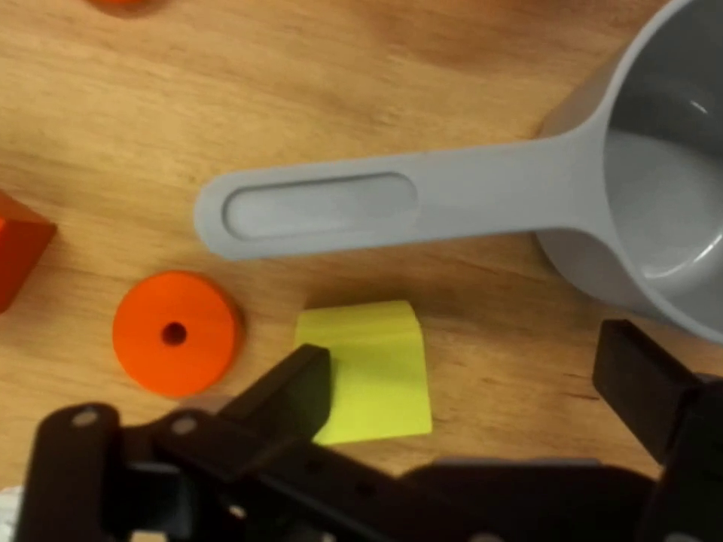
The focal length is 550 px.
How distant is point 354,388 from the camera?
0.146 metres

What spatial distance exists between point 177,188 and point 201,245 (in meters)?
0.019

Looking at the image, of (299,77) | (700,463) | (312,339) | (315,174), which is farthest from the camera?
(299,77)

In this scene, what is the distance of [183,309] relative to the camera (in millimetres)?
158

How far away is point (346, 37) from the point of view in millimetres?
170

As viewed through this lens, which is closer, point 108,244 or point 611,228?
point 611,228

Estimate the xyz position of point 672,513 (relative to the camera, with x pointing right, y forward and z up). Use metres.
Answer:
(0.042, 0.075, -0.033)

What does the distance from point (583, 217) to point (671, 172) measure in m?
0.082

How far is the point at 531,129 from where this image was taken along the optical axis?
0.176 meters

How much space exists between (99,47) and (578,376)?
180mm

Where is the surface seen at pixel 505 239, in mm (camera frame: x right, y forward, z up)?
(46, 177, 10)

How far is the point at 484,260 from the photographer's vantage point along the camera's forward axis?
177 millimetres

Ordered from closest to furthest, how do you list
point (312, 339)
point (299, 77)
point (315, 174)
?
point (315, 174)
point (312, 339)
point (299, 77)

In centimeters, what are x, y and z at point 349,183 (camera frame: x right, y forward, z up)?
(-0.3, 11.7, 1.9)

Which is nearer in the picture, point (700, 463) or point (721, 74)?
point (700, 463)

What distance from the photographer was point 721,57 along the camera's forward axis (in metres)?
0.151

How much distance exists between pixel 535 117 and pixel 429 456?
0.370ft

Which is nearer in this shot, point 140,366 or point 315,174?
point 315,174

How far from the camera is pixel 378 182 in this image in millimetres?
117

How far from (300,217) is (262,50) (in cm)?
7.8

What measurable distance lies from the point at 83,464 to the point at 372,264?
10.3 centimetres

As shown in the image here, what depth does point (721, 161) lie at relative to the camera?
17.7cm

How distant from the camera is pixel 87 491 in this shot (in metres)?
0.084
